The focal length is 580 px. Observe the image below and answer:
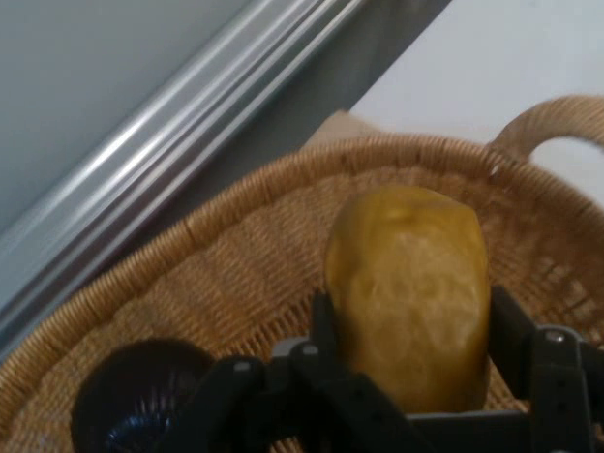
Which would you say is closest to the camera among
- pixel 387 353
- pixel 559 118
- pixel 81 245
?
pixel 387 353

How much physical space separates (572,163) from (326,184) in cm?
15.6

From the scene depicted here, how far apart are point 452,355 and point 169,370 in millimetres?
164

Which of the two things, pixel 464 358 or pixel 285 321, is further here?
pixel 285 321

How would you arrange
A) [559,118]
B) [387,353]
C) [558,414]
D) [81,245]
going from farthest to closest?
1. [81,245]
2. [559,118]
3. [387,353]
4. [558,414]

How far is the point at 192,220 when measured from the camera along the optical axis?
342 millimetres

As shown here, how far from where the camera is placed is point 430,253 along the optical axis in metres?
0.16

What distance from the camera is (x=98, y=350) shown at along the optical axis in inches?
13.05

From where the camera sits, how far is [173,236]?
1.115 ft

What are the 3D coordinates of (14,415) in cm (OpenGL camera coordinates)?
(-15.1, -9.9, -31.1)

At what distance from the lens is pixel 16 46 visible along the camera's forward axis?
443 millimetres

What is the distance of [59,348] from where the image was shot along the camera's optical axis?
1.056 ft

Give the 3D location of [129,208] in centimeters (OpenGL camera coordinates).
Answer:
(-13.9, 1.5, -47.5)

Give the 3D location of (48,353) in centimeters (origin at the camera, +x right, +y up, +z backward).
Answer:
(-13.6, -6.9, -31.9)

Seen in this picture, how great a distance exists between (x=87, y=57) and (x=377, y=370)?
0.41 metres

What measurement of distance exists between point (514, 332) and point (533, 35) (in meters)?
0.34

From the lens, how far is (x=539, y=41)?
419 millimetres

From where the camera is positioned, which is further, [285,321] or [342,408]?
[285,321]

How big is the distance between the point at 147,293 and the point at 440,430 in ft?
0.84

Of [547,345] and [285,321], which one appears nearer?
[547,345]

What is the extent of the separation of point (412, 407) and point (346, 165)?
0.20 meters

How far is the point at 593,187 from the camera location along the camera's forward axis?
0.36 m

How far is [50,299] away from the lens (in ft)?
1.54
